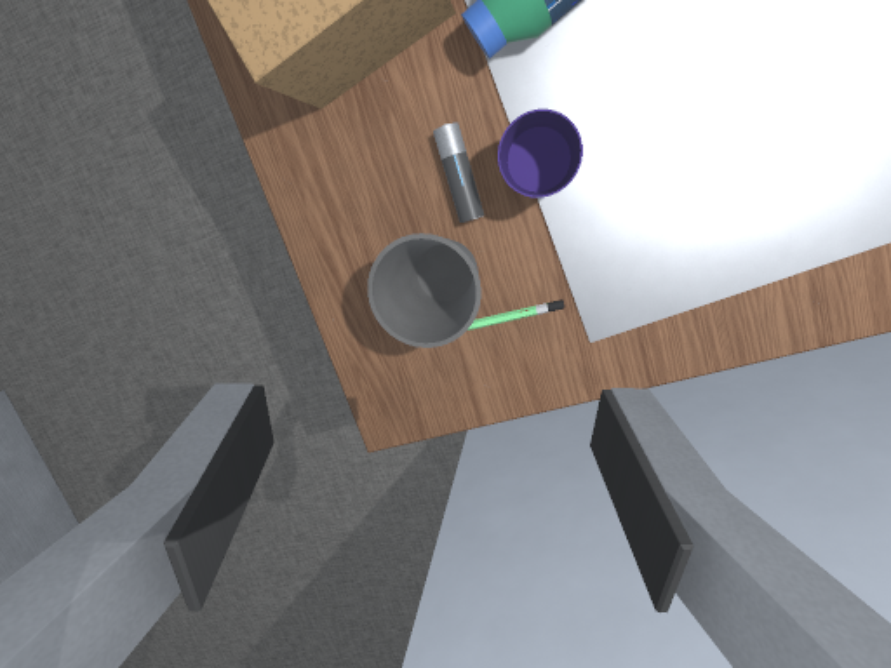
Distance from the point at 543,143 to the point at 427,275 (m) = 0.124 m
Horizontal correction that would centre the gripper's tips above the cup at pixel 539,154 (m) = 0.070 m
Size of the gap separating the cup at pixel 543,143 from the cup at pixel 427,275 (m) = 0.046 m
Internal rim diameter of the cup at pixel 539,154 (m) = 0.047 m
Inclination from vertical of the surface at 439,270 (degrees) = 90°
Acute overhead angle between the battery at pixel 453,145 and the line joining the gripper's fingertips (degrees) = 71°
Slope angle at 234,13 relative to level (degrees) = 0°
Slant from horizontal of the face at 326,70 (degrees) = 90°
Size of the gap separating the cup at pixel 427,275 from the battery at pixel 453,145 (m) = 0.013 m
